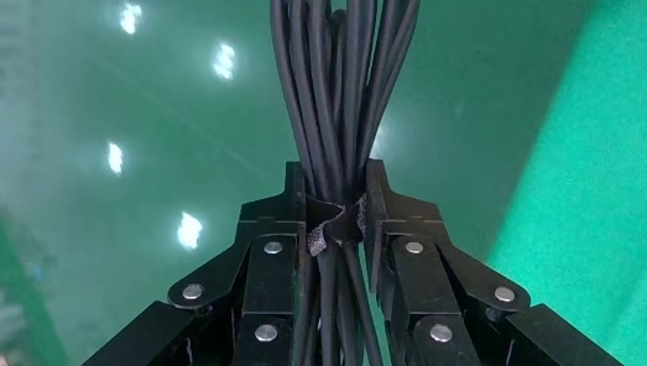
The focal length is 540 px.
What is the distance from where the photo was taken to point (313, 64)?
149 mm

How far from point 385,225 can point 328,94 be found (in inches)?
1.64

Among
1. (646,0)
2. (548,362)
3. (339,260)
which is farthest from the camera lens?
(646,0)

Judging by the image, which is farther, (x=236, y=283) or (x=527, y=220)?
(x=527, y=220)

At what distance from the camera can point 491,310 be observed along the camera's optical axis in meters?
0.108

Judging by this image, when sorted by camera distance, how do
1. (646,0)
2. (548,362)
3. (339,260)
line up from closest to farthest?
(548,362)
(339,260)
(646,0)

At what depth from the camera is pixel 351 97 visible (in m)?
0.150

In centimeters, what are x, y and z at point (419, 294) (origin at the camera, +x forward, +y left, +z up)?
(10.7, -1.9, -2.2)

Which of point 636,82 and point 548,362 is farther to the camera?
point 636,82

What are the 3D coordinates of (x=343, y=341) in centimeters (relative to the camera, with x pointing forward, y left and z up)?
(16.2, -0.6, -4.7)

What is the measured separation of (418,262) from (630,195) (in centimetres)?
36.2

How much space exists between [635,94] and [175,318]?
1.314 ft

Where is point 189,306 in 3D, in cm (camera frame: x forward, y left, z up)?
(10.5, 2.6, -2.4)

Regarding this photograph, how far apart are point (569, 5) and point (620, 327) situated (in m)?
0.254

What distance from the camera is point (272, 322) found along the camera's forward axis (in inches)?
3.85

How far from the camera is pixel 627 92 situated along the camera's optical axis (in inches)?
15.74

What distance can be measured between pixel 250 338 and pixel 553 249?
1.362ft

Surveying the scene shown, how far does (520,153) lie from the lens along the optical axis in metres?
0.458

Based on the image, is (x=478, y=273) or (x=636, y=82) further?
(x=636, y=82)

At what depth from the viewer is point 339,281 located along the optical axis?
0.525ft

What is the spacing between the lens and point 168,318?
0.335 feet

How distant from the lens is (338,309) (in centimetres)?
16.1

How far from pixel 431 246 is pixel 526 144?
14.20 inches
